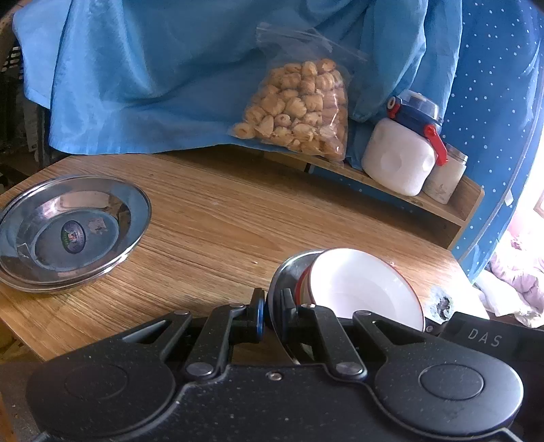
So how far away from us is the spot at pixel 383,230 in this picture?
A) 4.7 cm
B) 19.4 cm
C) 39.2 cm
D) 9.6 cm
C

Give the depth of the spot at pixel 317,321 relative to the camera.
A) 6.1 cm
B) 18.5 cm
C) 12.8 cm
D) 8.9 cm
D

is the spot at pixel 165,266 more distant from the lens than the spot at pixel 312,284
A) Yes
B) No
A

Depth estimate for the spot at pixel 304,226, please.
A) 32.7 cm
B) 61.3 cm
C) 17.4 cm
A

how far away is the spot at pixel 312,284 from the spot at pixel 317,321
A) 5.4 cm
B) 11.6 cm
A

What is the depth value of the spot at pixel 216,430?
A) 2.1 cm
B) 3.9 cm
B

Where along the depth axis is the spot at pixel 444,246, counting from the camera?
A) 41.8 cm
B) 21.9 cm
A

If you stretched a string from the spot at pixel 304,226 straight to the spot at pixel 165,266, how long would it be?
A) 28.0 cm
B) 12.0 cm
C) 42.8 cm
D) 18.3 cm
D

